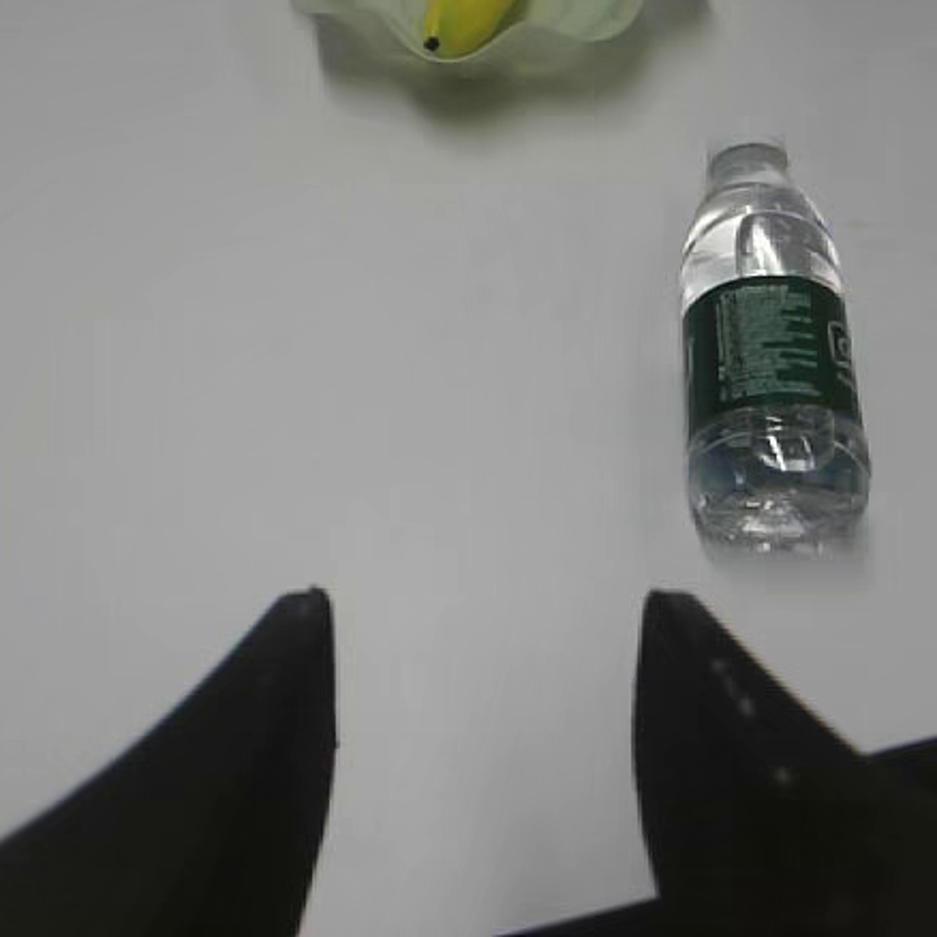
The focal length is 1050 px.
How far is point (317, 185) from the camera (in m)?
0.488
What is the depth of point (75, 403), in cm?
43.3
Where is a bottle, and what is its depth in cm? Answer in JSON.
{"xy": [779, 465], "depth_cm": 34.3}
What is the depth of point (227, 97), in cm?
52.4
